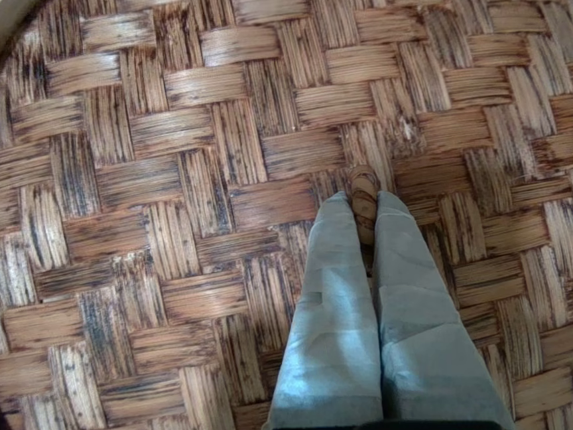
Query: How far off is point column 209, row 158 from whoever took this picture (millimetres)? Tell me briefly.
Result: Close to 138 mm.
Query: How long would a straight line from point column 278, row 73 to point column 367, row 109 be (millimetres)? Answer in a sentence.
Result: I'd say 32 mm.
Query: the depth at point column 278, row 73 (millimetres)? Answer in a sentence.
Result: That's 140 mm.
Query: In this picture, how far from the camera is point column 63, row 228 (millimetres)? Tell me briefly.
Result: Close to 137 mm.
Query: Work out how far point column 63, row 228 is from point column 235, row 99. [millimetres] Answer in a sentence.
Result: I get 66 mm.
Query: I'd like the distance from the camera to point column 367, row 109. [millimetres] Answer in a sentence.
Result: I'd estimate 139 mm.
Query: What's the distance to point column 233, row 115 from the camera position (millimetres)? Answer in a sentence.
Result: The camera is 138 mm from point column 233, row 115.
Query: distance point column 233, row 115 and point column 1, row 28
[millimetres] Tell me briefly.
Result: 76 mm or so.
